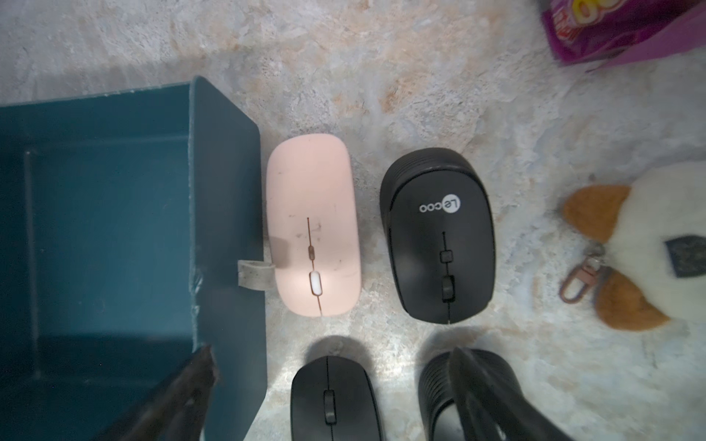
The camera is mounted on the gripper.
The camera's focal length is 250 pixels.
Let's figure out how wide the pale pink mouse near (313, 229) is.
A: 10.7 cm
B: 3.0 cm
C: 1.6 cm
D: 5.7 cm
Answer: D
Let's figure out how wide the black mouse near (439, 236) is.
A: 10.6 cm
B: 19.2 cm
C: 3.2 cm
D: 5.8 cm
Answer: D
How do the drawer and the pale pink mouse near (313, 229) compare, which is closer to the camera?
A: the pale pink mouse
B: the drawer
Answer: A
